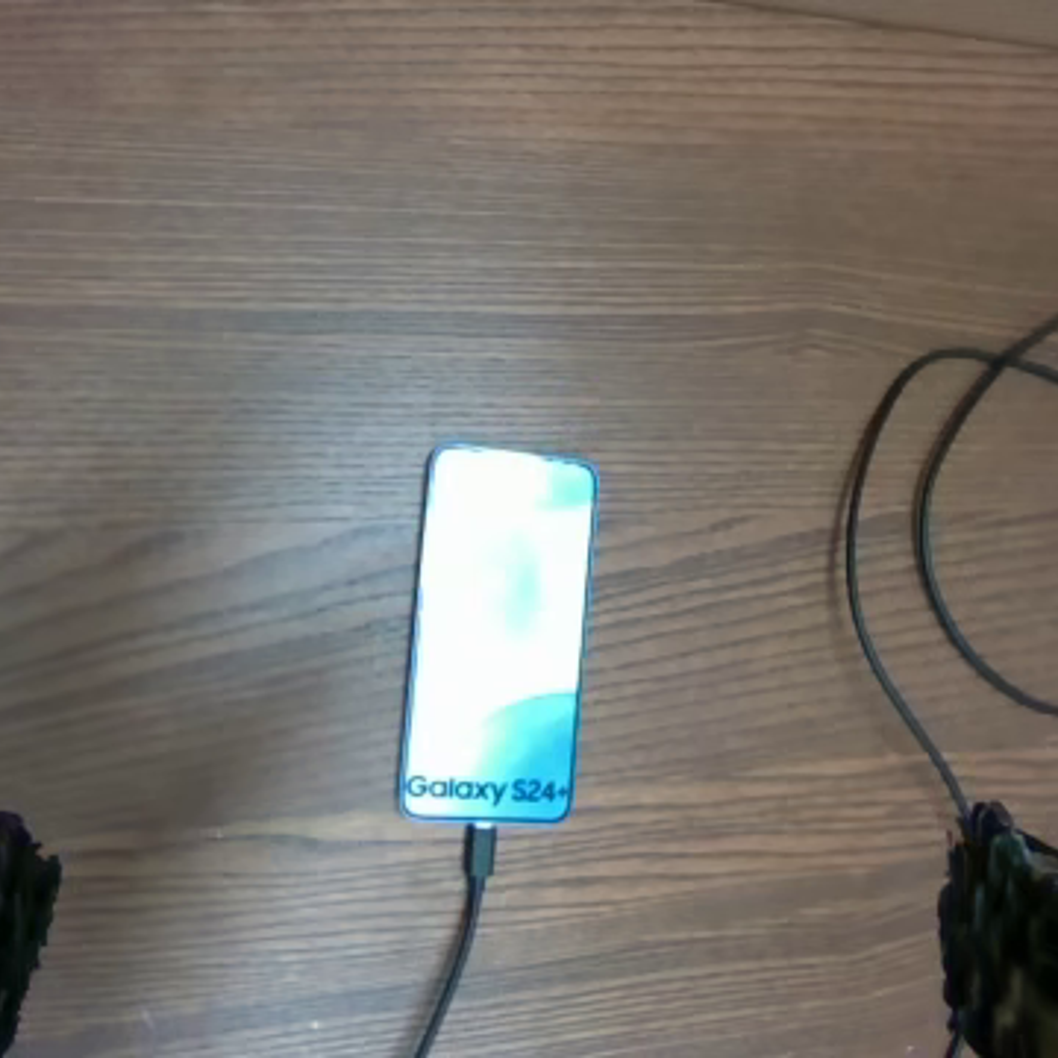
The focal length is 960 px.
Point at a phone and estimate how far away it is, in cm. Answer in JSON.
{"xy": [509, 527], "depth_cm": 41.6}
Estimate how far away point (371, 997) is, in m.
0.395
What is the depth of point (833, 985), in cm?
45.3
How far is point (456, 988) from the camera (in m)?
0.404
